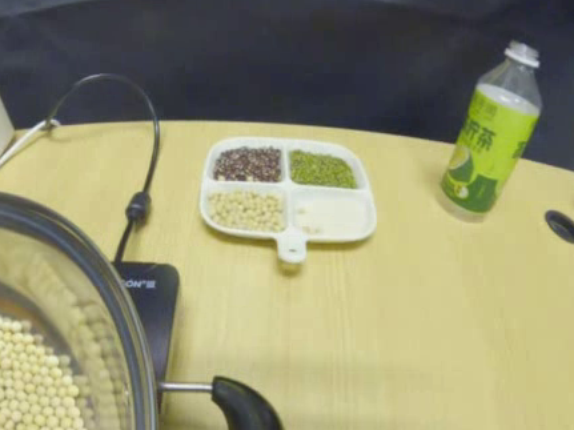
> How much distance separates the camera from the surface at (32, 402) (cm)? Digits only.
16.5
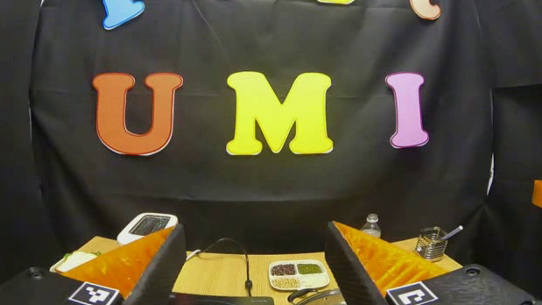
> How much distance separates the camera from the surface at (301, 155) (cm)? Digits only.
88.9
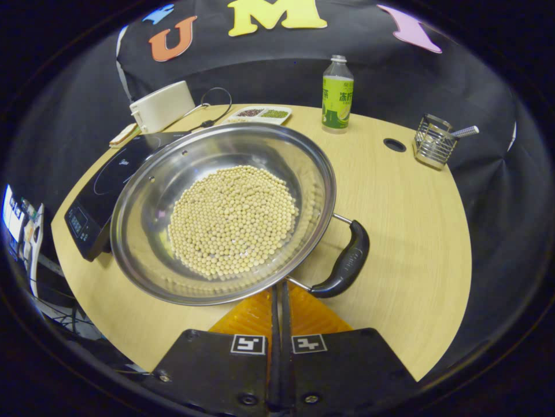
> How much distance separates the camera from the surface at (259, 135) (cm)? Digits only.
22.2
